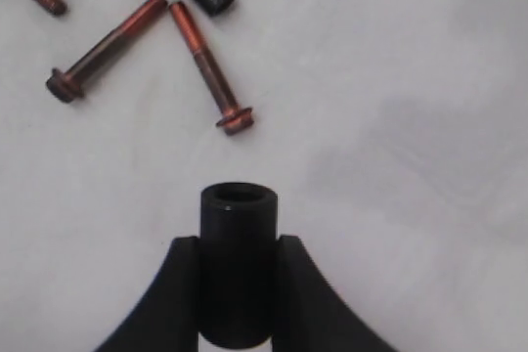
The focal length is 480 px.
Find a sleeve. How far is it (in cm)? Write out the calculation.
Pixel: (239, 266)
Endpoints: (237, 182), (237, 349)
Span in the image = 349 - 182 = 167 px
Actual span ≈ 3.9 cm
Distance from the camera = focal length · actual span / span in the image = 480 · 3.9 / 167 = 11.2 cm
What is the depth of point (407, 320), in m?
0.250
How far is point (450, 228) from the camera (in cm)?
24.6
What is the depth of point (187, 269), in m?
0.098
